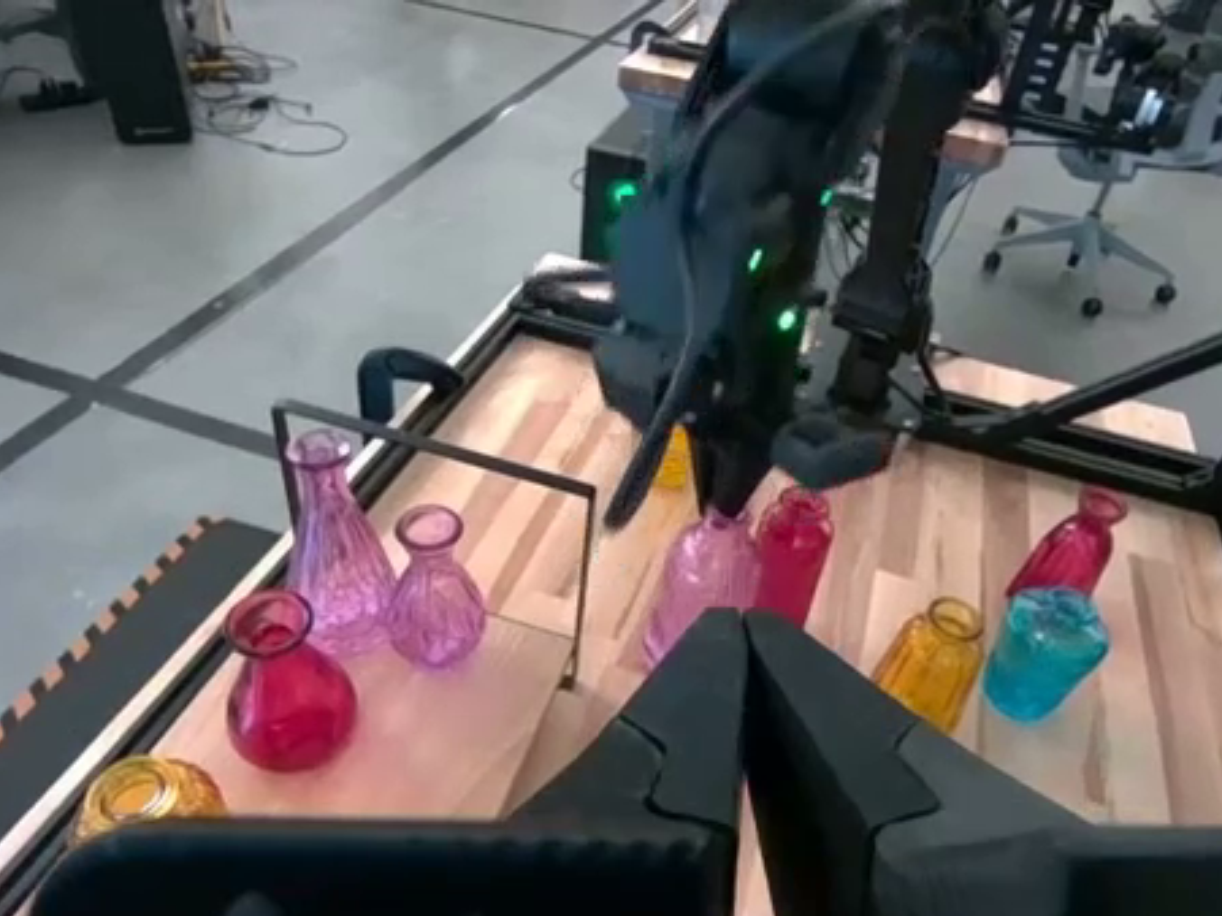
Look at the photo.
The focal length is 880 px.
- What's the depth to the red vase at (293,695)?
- 18.2 inches
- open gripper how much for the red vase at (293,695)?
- 2.3 inches
